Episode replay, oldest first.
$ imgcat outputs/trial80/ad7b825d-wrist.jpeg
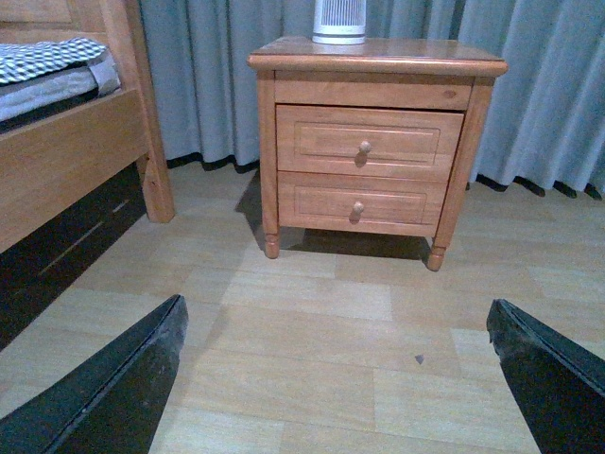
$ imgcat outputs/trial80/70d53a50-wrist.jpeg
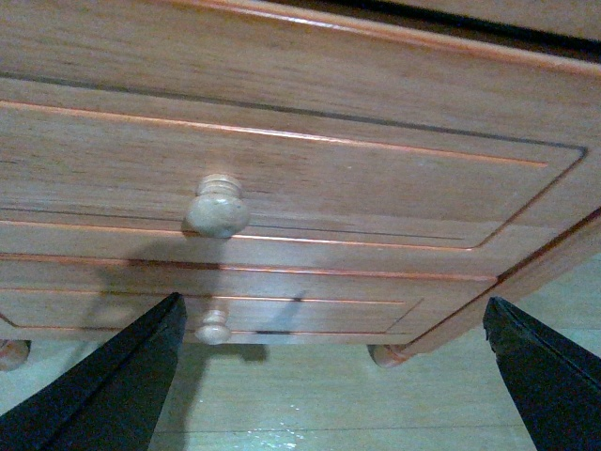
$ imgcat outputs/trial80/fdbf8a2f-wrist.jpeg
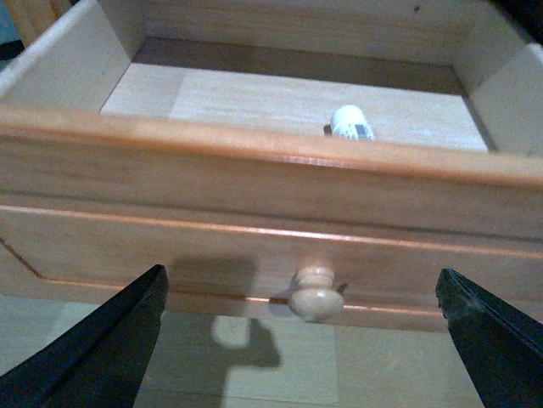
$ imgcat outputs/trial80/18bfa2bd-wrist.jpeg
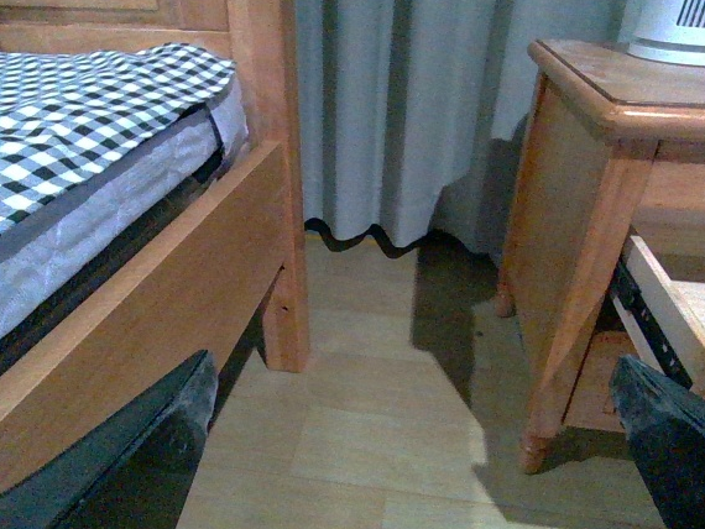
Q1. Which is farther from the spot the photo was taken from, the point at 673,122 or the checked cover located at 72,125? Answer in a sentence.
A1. Of the point at 673,122 and the checked cover located at 72,125, the one sitting further away is the point at 673,122.

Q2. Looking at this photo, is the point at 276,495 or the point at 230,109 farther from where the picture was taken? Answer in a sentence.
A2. Looking at the point at 276,495 and the point at 230,109, the one further back is the point at 276,495.

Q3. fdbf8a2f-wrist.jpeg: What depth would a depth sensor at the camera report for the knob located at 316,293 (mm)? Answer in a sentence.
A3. Looking through the camera, the knob located at 316,293 is about 146 mm away.

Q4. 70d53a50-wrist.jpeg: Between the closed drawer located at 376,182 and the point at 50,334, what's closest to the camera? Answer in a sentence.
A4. Of the closed drawer located at 376,182 and the point at 50,334, nearest the camera position is the closed drawer located at 376,182.

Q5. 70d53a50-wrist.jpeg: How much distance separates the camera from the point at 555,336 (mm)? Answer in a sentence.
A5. The estimated depth of the point at 555,336 from the camera is 82 mm.

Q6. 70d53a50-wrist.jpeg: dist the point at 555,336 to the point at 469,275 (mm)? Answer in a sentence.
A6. The point at 555,336 and the point at 469,275 sit about 160 mm from each other.

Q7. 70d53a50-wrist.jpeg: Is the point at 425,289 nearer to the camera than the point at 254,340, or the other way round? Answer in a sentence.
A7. Of the point at 254,340 and the point at 425,289, the shallower in depth is the point at 425,289.

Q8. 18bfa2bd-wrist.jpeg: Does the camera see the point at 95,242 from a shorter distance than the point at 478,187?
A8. Yes.

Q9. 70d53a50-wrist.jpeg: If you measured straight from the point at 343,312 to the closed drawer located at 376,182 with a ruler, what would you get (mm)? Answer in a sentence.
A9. The distance of the point at 343,312 from the closed drawer located at 376,182 is about 147 mm.

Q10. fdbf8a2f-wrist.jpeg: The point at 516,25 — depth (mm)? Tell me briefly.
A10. The camera depth at the point at 516,25 is 278 mm.

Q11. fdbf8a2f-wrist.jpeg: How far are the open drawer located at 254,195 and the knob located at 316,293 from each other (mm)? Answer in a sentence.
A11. Measured point to point, the open drawer located at 254,195 and the knob located at 316,293 are 56 mm apart.

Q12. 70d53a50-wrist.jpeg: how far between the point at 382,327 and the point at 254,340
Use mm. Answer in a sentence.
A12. The 3D distance between the point at 382,327 and the point at 254,340 comes to 109 mm.

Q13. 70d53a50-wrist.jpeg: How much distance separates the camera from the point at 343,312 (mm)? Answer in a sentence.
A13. The picture puts the point at 343,312 at a depth of 272 mm.

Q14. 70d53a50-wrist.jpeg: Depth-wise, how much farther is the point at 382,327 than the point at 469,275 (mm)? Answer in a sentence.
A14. The depth of the point at 382,327 exceeds that of the point at 469,275 by 78 mm.

